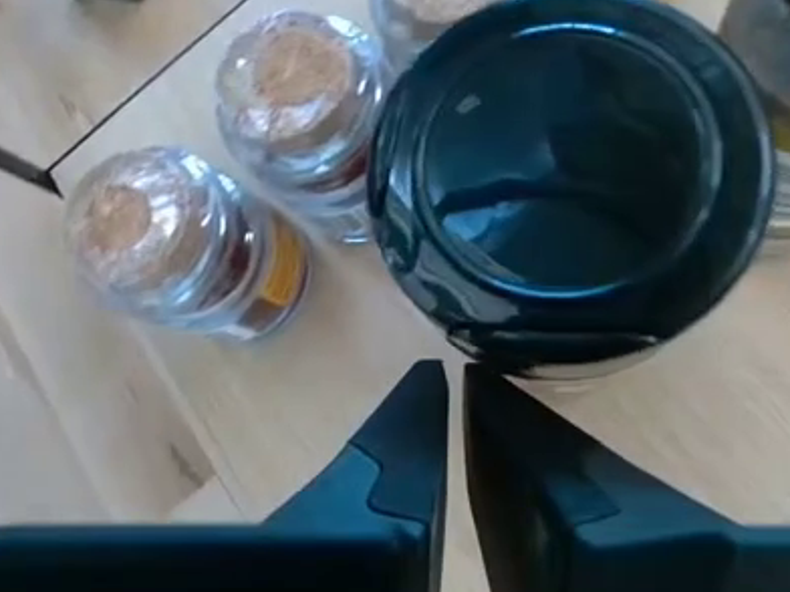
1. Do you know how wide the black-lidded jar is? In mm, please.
44 mm
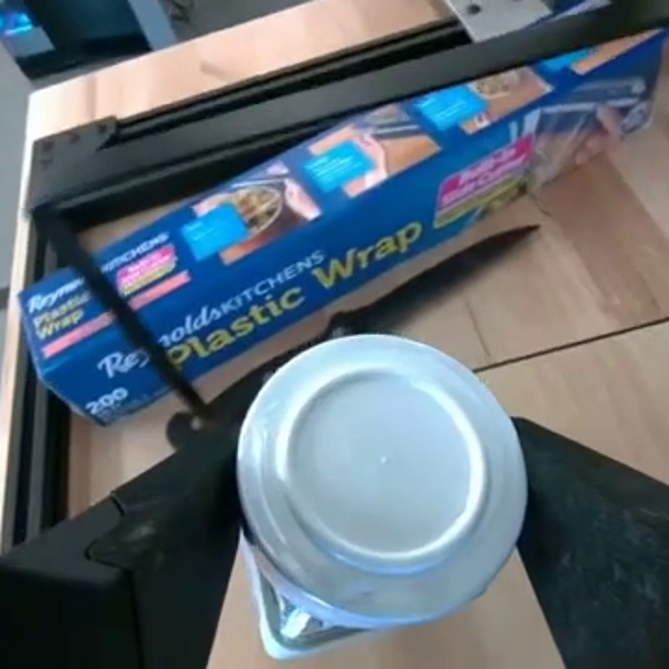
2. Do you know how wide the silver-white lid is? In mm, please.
43 mm
